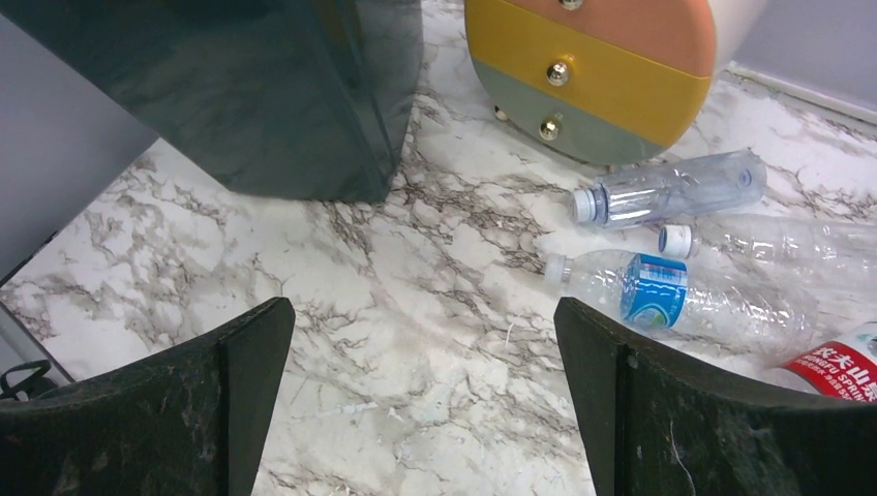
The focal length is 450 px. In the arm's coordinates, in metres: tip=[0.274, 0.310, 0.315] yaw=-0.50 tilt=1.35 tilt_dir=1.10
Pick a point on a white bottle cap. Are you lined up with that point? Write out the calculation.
White bottle cap: at (674, 238)
Going straight down, the gripper lands at: (475, 415)
Gap right in the picture ~ 0.195 m
Gap up in the picture ~ 0.144 m
Picture right, in the arm's axes = (cos(yaw), sin(yaw)) = (cos(-0.50), sin(-0.50)) = (0.878, -0.479)
Picture up, in the arm's axes = (-sin(yaw), cos(yaw)) = (0.479, 0.878)
Move = gap right * picture right + gap up * picture up = 0.195 * (0.878, -0.479) + 0.144 * (0.479, 0.878) = (0.240, 0.033) m
Target = tip + move = (0.274, 0.310) + (0.240, 0.033) = (0.514, 0.343) m
Distance to move = sqrt(0.240**2 + 0.033**2) = 0.242 m
Lined up (within 0.02 m)? 0.242 >= 0.02, so no
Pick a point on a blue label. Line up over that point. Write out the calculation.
Blue label: at (656, 278)
Going straight down, the gripper lands at: (475, 415)
Gap right in the picture ~ 0.163 m
Gap up in the picture ~ 0.098 m
Picture right, in the arm's axes = (cos(yaw), sin(yaw)) = (cos(-0.50), sin(-0.50)) = (0.878, -0.479)
Picture up, in the arm's axes = (-sin(yaw), cos(yaw)) = (0.479, 0.878)
Move = gap right * picture right + gap up * picture up = 0.163 * (0.878, -0.479) + 0.098 * (0.479, 0.878) = (0.190, 0.008) m
Target = tip + move = (0.274, 0.310) + (0.190, 0.008) = (0.464, 0.318) m
Distance to move = sqrt(0.190**2 + 0.008**2) = 0.190 m
Lined up before moving (within 0.02 m)? 0.190 >= 0.02, so no
